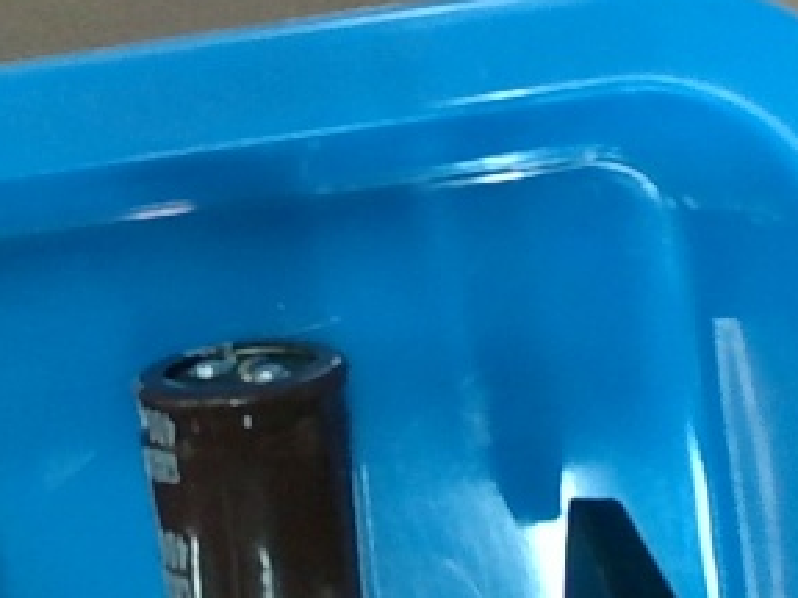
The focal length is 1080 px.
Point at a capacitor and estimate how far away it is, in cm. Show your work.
Pixel: (259, 568)
Edge pixels: (168, 584), (361, 566)
Apparent span = √((361 − 168)² + (584 − 566)²) = 194 px
Real span ≈ 2.6 cm
Depth = focal length × real span ÷ apparent span = 1080 × 2.6 ÷ 194 = 14.5 cm
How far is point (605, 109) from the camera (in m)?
0.137
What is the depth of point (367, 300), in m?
0.163
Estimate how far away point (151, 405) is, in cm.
14.0
